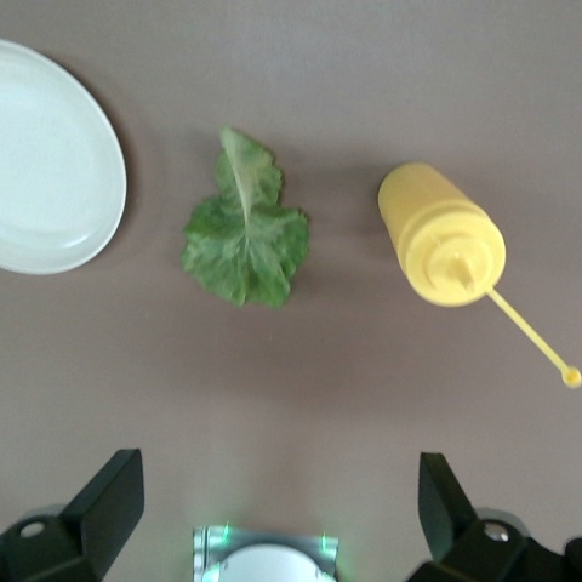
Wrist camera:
A gripper closing on the yellow cylinder needs an opening of about 0.059 m.
The camera is separated from the plate @ x=27, y=169 by 0.426 m.
The Euclidean distance from the yellow cylinder @ x=450, y=247 to the leaf @ x=245, y=251 measures 0.221 m.
